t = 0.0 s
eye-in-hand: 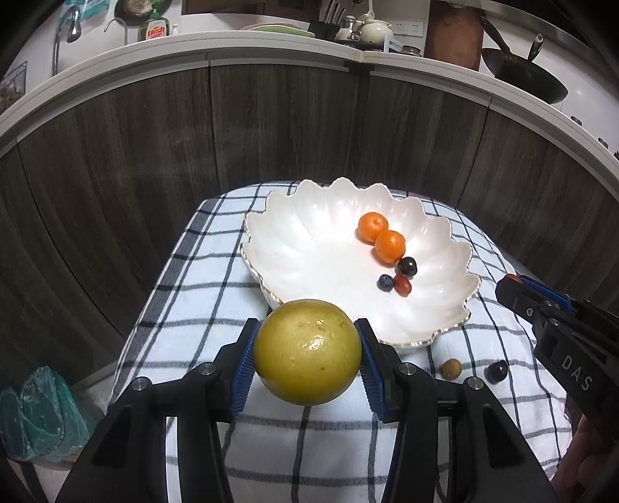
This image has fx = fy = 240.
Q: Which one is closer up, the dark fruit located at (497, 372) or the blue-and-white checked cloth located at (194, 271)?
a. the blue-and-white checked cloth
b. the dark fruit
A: b.
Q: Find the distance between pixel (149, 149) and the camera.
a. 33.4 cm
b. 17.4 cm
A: a.
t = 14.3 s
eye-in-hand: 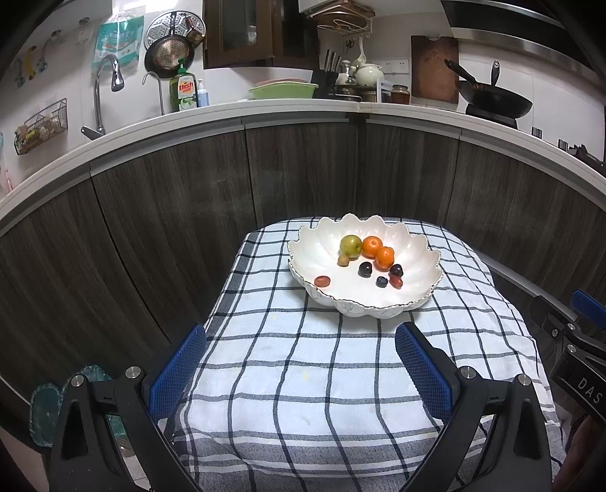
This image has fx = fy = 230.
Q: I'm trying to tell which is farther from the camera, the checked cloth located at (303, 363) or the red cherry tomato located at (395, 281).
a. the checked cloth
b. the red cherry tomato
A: b.
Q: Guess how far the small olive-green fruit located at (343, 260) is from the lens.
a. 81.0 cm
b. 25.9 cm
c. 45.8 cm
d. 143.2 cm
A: c.
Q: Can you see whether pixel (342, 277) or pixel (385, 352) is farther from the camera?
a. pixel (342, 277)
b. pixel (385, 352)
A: a.
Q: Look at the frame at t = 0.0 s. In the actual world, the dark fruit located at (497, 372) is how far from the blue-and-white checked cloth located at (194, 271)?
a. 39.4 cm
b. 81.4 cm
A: a.
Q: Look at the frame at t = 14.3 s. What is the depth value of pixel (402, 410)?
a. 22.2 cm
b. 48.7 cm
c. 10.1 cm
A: a.
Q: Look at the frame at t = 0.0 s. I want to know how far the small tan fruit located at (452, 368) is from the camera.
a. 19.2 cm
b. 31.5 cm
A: a.
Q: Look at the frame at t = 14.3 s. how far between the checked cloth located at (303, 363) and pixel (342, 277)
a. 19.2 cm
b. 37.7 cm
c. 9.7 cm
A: a.
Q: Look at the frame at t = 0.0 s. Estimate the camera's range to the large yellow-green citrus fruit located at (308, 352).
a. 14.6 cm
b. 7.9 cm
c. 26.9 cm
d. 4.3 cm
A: b.
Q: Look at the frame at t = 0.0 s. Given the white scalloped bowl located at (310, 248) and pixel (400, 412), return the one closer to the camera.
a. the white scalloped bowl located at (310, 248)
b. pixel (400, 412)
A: b.
